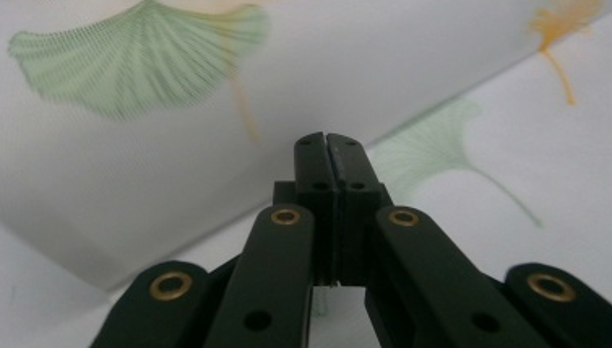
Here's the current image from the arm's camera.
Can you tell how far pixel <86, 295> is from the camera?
Its depth is about 11.0 centimetres.
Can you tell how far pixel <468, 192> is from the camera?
Its depth is about 12.3 centimetres.
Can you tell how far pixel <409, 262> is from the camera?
Its depth is about 6.1 centimetres.
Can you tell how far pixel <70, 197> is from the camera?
Its depth is about 12.2 centimetres.
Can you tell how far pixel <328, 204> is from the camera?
Its depth is about 8.4 centimetres.
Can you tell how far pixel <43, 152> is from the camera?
Its depth is about 12.4 centimetres.
